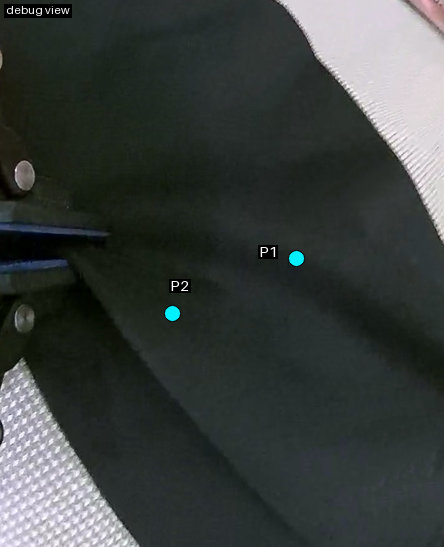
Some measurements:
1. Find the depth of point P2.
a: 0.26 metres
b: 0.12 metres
b
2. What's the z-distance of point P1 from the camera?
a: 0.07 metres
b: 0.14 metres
b
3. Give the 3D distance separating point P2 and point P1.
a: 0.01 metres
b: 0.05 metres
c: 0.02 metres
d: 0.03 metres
b
